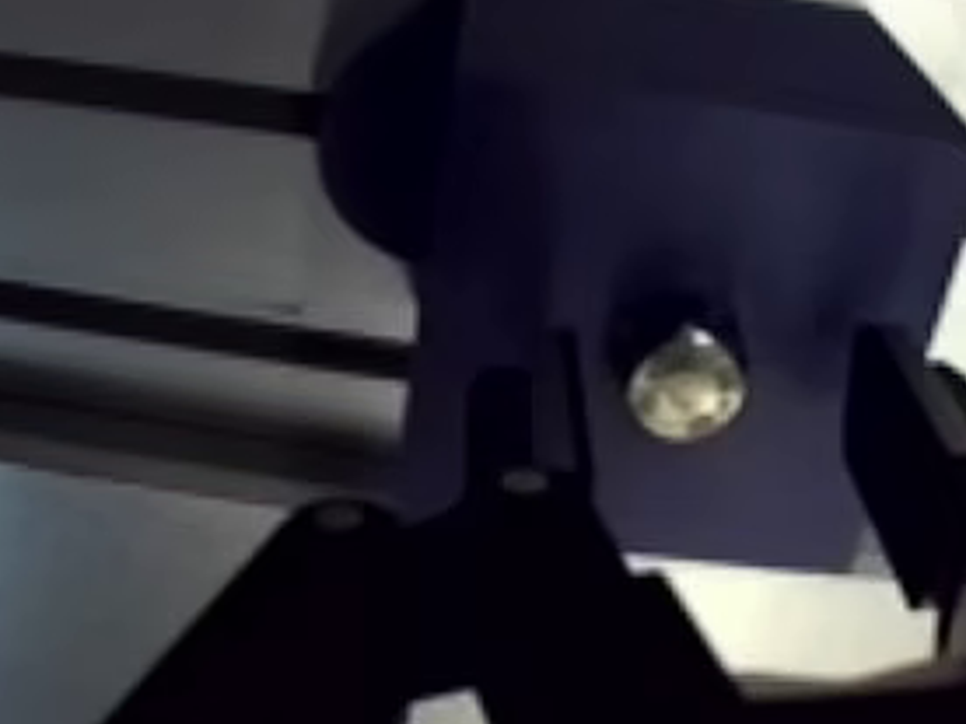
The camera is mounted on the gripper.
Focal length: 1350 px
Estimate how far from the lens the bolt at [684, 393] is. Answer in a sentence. Seen from the camera, the bolt at [684, 393] lies at a depth of 7.1 in.
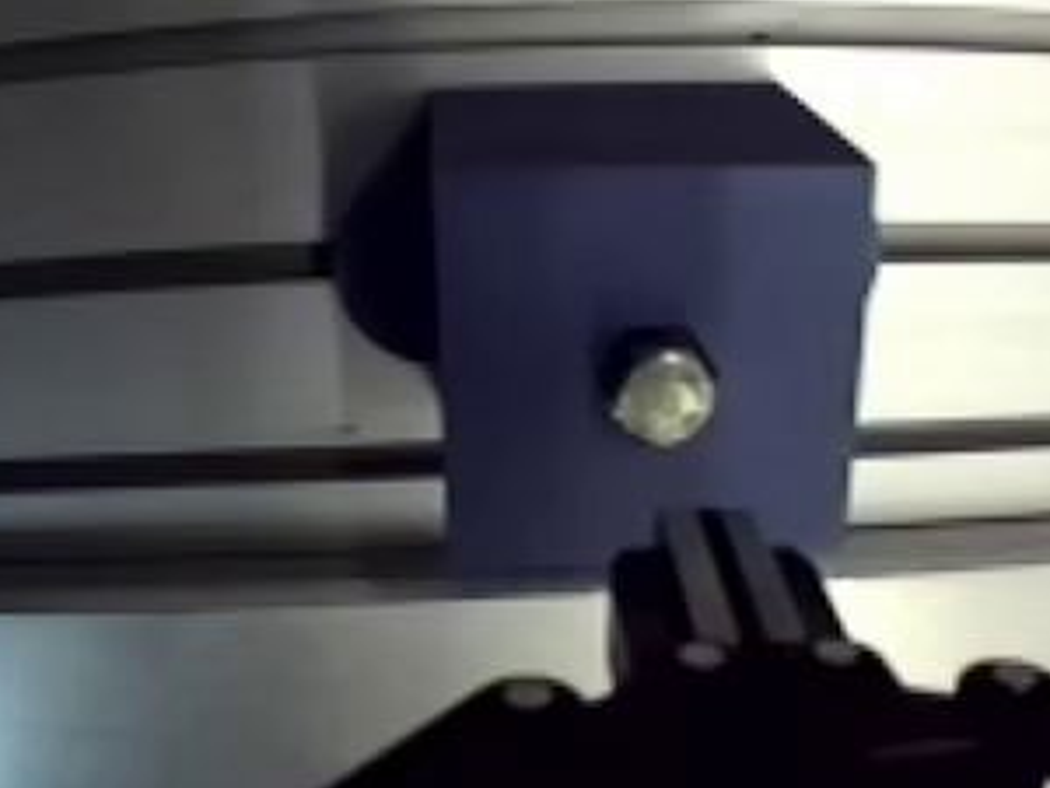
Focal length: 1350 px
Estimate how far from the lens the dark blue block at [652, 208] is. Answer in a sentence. Seen from the camera, the dark blue block at [652, 208] lies at a depth of 8.6 in.
